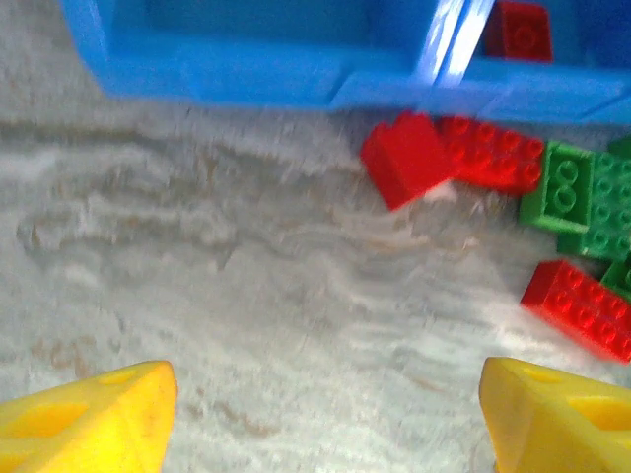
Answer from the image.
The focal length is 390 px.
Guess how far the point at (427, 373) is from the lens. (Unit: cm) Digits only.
21.6

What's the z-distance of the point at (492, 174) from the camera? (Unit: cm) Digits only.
21.9

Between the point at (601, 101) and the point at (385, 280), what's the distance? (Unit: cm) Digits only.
15.1

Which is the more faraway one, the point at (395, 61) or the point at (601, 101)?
point at (601, 101)

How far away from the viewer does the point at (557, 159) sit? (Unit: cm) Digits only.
23.0

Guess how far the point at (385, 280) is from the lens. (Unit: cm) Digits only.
21.9

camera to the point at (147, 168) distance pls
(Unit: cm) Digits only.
20.5

